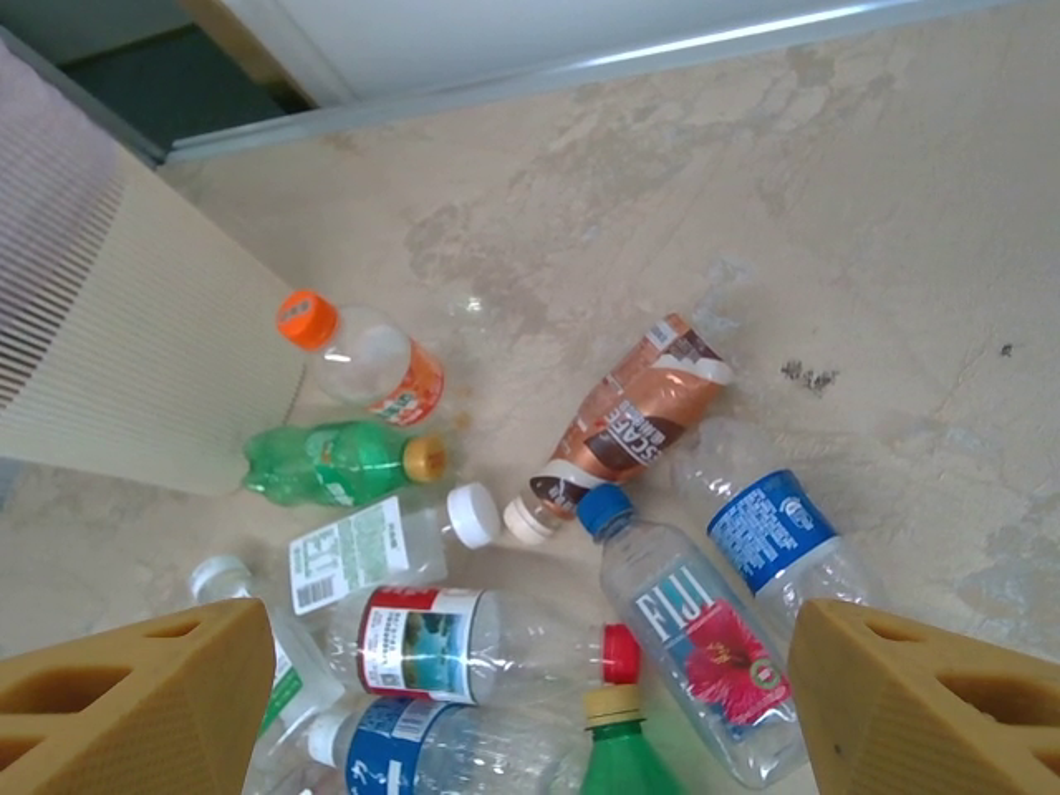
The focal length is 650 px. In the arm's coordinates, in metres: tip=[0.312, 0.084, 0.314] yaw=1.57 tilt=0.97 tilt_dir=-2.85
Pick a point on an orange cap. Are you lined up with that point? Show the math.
Orange cap: at (307, 318)
Where the gripper would land, going straight down: (742, 679)
Offset right in the image ≈ -0.193 m
Offset up in the image ≈ 0.181 m
Image right, in the arm's axes = (cos(yaw), sin(yaw)) = (cos(1.57), sin(1.57)) = (0.001, 1.000)
Image up, in the arm's axes = (-sin(yaw), cos(yaw)) = (-1.000, 0.001)
Move = offset right × image right + offset up × image up = -0.193 × (0.001, 1.000) + 0.181 × (-1.000, 0.001) = (-0.181, -0.193) m
Goal = tip + move = (0.312, 0.084) + (-0.181, -0.193) = (0.131, -0.109) m
Distance to move = √((-0.181)² + (-0.193)²) = 0.265 m
Lined up (within 0.02 m)? 0.265 ≥ 0.02, so no
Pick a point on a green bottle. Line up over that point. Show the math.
Green bottle: at (343, 464)
Where the gripper would land, going straight down: (742, 679)
Offset right in the image ≈ -0.243 m
Offset up in the image ≈ 0.138 m
Image right, in the arm's axes = (cos(yaw), sin(yaw)) = (cos(1.57), sin(1.57)) = (0.001, 1.000)
Image up, in the arm's axes = (-sin(yaw), cos(yaw)) = (-1.000, 0.001)
Move = offset right × image right + offset up × image up = -0.243 × (0.001, 1.000) + 0.138 × (-1.000, 0.001) = (-0.138, -0.243) m
Goal = tip + move = (0.312, 0.084) + (-0.138, -0.243) = (0.174, -0.159) m
Distance to move = √((-0.138)² + (-0.243)²) = 0.279 m
Lined up already (within 0.02 m)? 0.279 ≥ 0.02, so no
